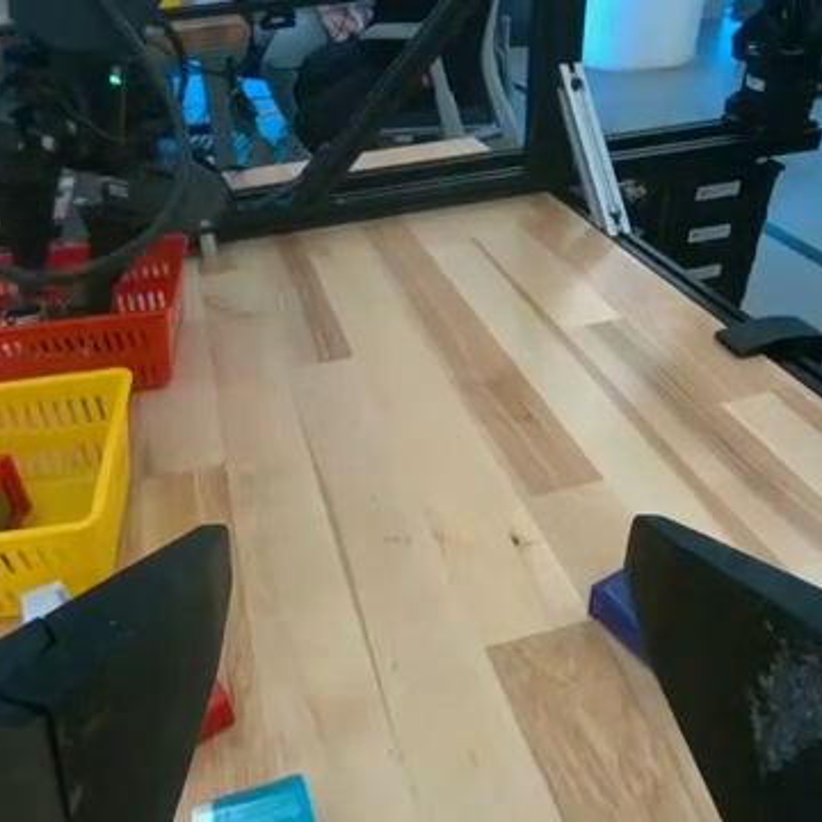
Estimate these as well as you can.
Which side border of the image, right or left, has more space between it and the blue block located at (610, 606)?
Left
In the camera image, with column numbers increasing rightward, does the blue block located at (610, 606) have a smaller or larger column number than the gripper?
Larger
